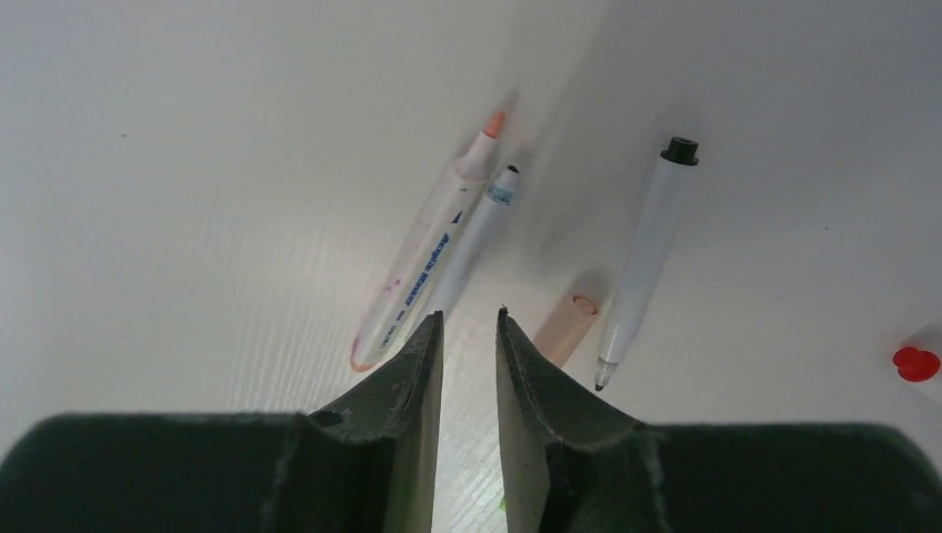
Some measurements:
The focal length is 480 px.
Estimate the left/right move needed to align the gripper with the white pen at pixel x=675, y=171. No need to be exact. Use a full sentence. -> The sideways correction needed to align the end effector with the white pen at pixel x=675, y=171 is 0.06 m to the right.
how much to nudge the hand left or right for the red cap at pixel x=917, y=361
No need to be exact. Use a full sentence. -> To line the gripper up with the red cap at pixel x=917, y=361, it needs to move 0.12 m to the right.
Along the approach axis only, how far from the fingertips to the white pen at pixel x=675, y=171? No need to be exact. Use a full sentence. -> The forward distance from the fingertips along the gripper's axis to the white pen at pixel x=675, y=171 is 0.02 m.
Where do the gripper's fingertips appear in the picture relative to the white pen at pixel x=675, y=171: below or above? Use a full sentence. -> In the picture, the gripper's fingertips are below the white pen at pixel x=675, y=171.
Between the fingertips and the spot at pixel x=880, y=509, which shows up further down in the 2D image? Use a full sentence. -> The spot at pixel x=880, y=509 is further down in the 2D image.
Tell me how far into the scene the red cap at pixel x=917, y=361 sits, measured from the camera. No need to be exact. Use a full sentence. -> The image puts the red cap at pixel x=917, y=361 at a depth of 0.13 m.
